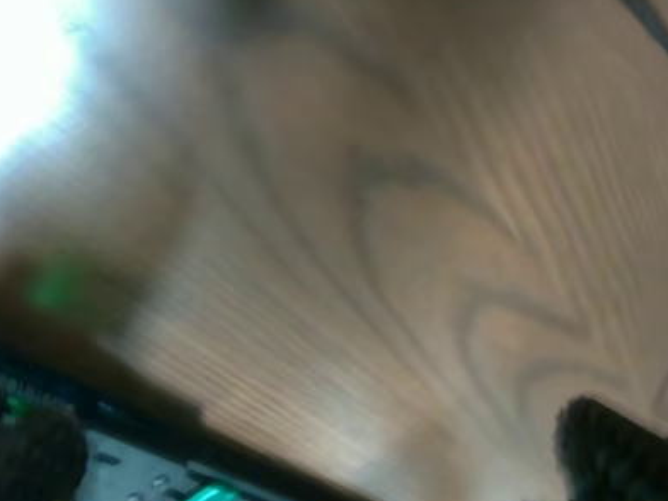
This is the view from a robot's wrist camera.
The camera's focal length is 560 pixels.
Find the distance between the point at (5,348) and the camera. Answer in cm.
The depth is 24.2 centimeters.
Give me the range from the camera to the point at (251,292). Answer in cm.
That's 26.2 centimeters.
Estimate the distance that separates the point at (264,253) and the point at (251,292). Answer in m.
~0.024 meters
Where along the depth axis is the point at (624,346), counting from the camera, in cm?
37.1 centimeters or so.
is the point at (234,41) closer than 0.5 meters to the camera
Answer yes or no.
Yes.
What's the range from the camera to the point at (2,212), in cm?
20.6 centimeters from the camera.
